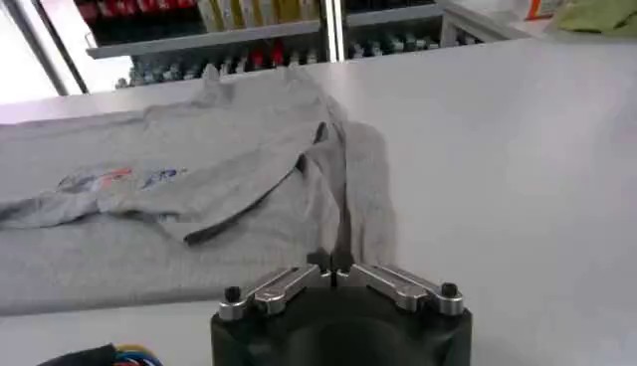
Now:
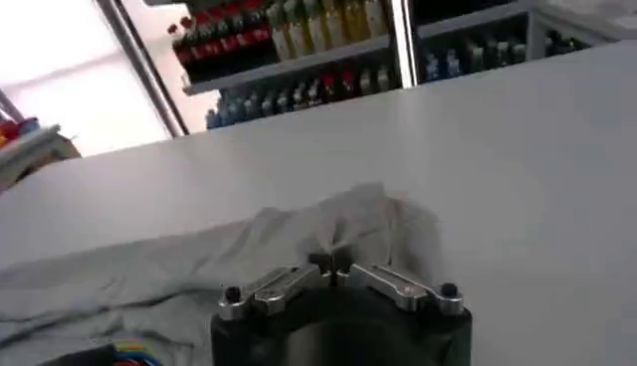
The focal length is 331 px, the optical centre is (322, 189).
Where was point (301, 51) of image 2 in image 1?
[229, 24]
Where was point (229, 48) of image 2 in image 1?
[146, 9]
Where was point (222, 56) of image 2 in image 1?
[137, 17]
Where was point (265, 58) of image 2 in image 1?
[188, 26]
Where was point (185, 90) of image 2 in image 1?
[90, 52]
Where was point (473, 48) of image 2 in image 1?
[395, 42]
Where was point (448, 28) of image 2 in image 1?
[375, 19]
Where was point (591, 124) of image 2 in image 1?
[497, 98]
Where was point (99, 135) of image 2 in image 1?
out of view
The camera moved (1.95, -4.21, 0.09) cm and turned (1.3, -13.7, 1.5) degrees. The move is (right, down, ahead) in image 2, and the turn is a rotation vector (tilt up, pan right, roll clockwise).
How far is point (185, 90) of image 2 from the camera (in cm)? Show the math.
Match in image 1: (90, 52)
Lens distortion: small
With the camera's turn undone = (90, 52) rotated by (-1.3, 13.7, -1.5) degrees = (191, 81)
Parallax in y = 81 - 90 = -9 px, too small to triangulate
Depth ≈ 144.0 cm
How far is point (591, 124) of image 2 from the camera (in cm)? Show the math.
Match in image 1: (497, 98)
Lens distortion: small
With the camera's turn undone = (497, 98) rotated by (-1.3, 13.7, -1.5) degrees = (611, 84)
Parallax in y = 84 - 124 = -40 px
Pixels from centre = 84 - 189 = -105 px
Depth = (focal length · move down - pixels from centre · move ahead) / parallax = (331 · (-4.21) - (-105) · 0.09) / (-40) = (-1393.51 - (-9.45)) / (-40) = -1384.06 / (-40) = 34.6 cm
